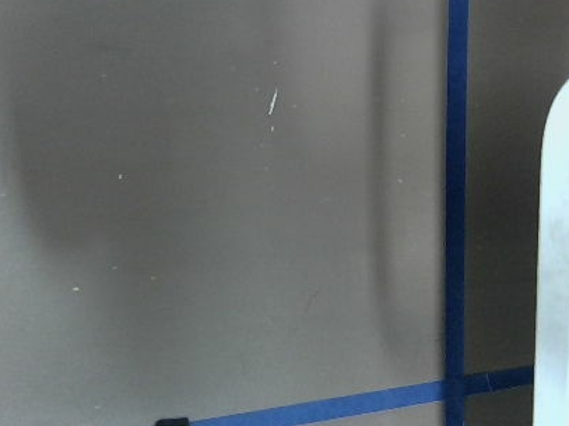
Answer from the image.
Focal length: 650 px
farther from camera: the surface at (266,0) than the surface at (497,147)? Return JSON.

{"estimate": false}

Which is at less depth: the surface at (561,43) or the surface at (67,194)? Return JSON.

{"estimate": "surface at (67,194)"}

quick q: the surface at (245,173) under 0.6 m from the cam? Return JSON.

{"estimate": true}

Using depth, how far is the surface at (245,173) from the surface at (497,147)? (Unit: meters) Return JSON.

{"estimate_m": 0.117}

camera to the surface at (37,345) distance pls
(Unit: meters) Return JSON.

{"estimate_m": 0.251}

From the camera, how far is the surface at (425,66)? (Unit: meters) Return JSON.

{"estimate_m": 0.274}

Based on this photo, what's the distance between the surface at (266,0) and the surface at (67,194)? (Unit: meters) Return JSON.

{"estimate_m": 0.105}

